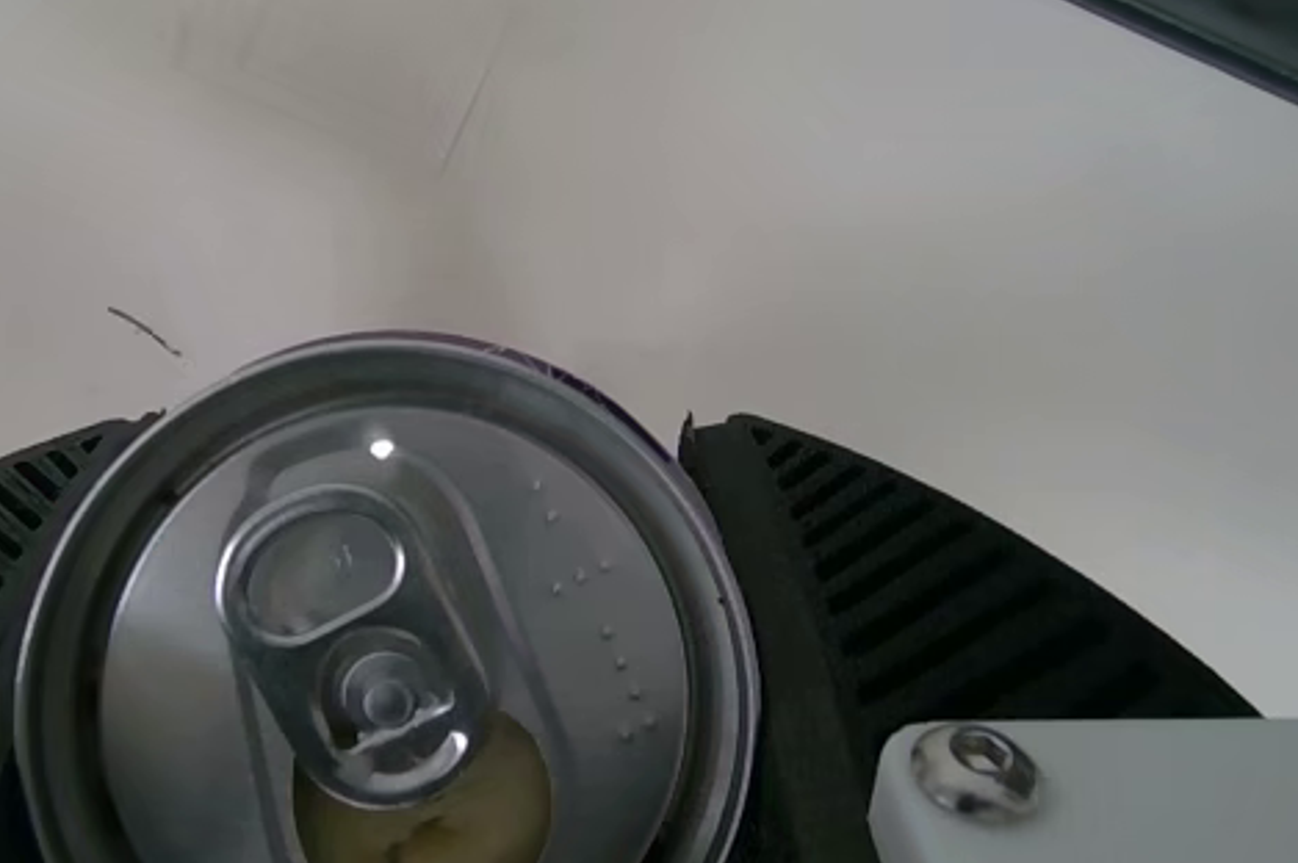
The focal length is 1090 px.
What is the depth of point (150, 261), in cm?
28.2
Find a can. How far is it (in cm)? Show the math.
Pixel: (386, 690)
Opposite edges: (17, 688), (756, 688)
Span in pixels = 756 - 17 = 739 px
Real span ≈ 5.5 cm
Depth = focal length * real span / span in pixels = 1090 * 5.5 / 739 = 8.1 cm
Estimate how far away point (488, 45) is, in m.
0.291
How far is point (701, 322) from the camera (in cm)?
28.5
